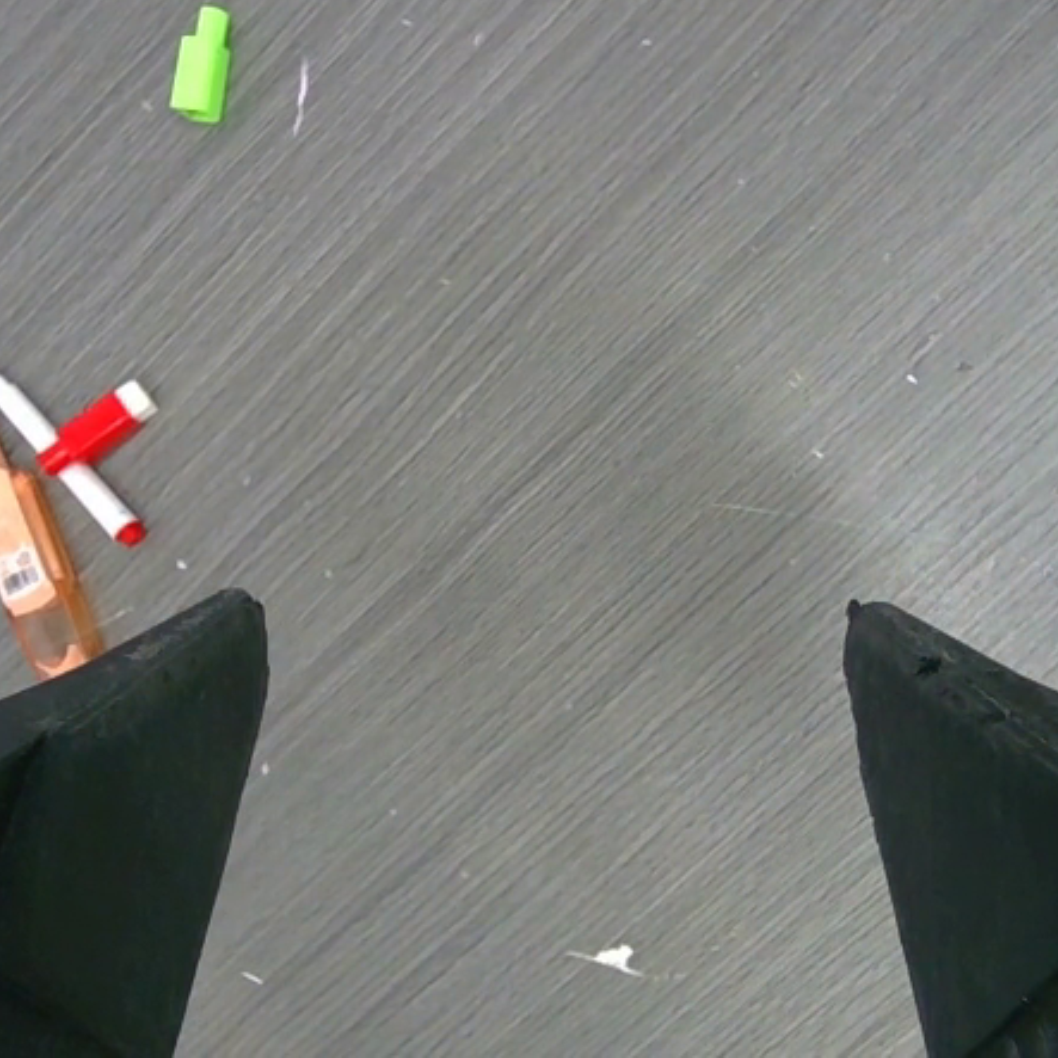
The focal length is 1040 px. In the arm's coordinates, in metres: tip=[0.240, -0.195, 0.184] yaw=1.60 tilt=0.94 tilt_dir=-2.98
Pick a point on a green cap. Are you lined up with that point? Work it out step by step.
Green cap: at (208, 44)
Spot straight below the gripper: (662, 581)
Offset right in the picture ≈ -0.143 m
Offset up in the picture ≈ 0.172 m
Picture right, in the arm's axes = (cos(yaw), sin(yaw)) = (cos(1.60), sin(1.60)) = (-0.029, 1.000)
Picture up, in the arm's axes = (-sin(yaw), cos(yaw)) = (-1.000, -0.029)
Move = offset right × picture right + offset up × picture up = -0.143 × (-0.029, 1.000) + 0.172 × (-1.000, -0.029) = (-0.168, -0.148) m
Goal = tip + move = (0.240, -0.195) + (-0.168, -0.148) = (0.072, -0.343) m
Length of the move = √((-0.168)² + (-0.148)²) = 0.224 m
Lined up (within 0.02 m)? 0.224 ≥ 0.02, so no
